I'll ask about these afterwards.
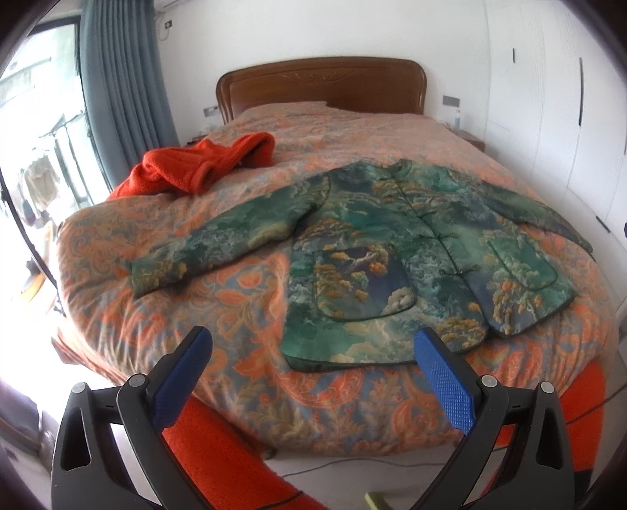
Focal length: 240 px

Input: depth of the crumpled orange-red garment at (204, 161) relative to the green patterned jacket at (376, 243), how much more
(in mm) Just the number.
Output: 281
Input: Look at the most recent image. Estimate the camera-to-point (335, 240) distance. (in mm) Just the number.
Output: 413
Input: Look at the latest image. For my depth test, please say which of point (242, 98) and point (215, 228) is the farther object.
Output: point (242, 98)
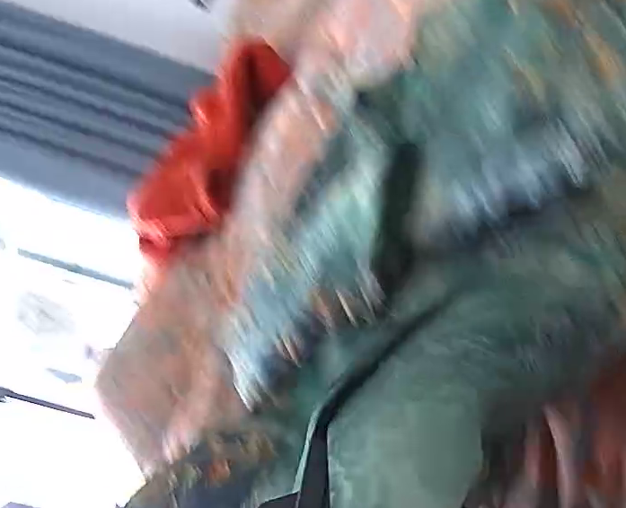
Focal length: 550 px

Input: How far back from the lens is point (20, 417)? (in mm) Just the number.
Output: 2218
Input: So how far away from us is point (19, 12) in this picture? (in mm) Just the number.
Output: 2350
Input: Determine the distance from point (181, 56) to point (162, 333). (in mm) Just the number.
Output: 2101
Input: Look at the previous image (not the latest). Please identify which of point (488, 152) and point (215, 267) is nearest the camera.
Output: point (215, 267)
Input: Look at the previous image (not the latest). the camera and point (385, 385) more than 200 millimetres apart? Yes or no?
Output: Yes.
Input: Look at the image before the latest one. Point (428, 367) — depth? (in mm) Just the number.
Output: 96
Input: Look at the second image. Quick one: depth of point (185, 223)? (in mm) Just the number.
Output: 1087
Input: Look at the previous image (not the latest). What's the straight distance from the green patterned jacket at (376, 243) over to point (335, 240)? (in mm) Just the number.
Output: 71
